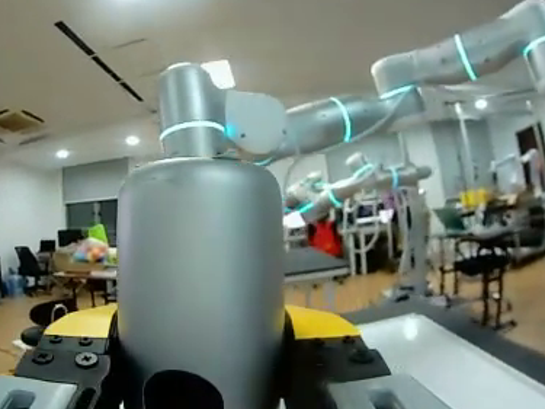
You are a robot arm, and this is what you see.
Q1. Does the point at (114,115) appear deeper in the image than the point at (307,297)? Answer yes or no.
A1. Yes.

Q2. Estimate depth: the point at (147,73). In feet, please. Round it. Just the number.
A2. 9

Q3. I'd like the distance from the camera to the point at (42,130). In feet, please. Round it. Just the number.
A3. 11

